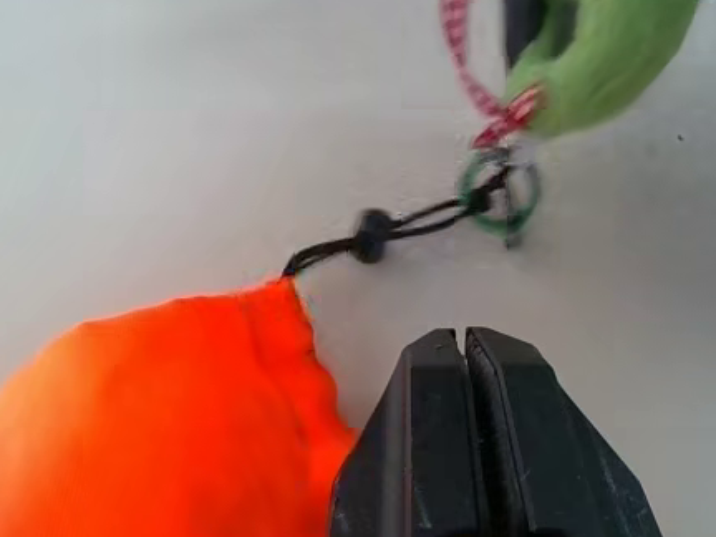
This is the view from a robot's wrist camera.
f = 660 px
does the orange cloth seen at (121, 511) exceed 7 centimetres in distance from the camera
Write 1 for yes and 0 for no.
1
